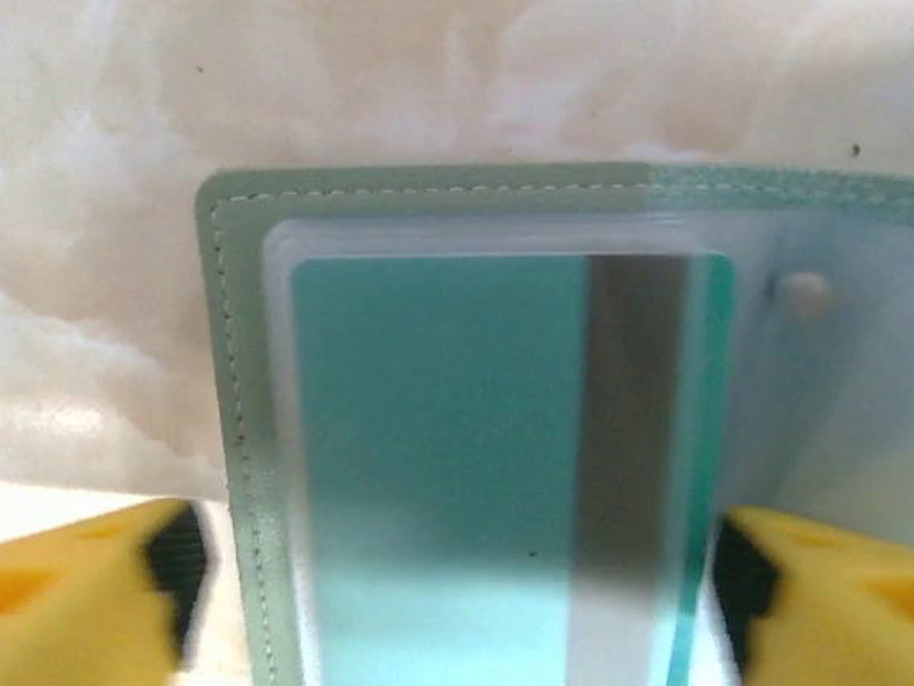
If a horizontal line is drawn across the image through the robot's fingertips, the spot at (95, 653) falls below it.
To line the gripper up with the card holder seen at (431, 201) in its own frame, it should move 4mm left and 46mm up.
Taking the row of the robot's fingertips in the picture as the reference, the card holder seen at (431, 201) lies above it.
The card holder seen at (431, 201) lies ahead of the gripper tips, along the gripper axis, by 14mm.
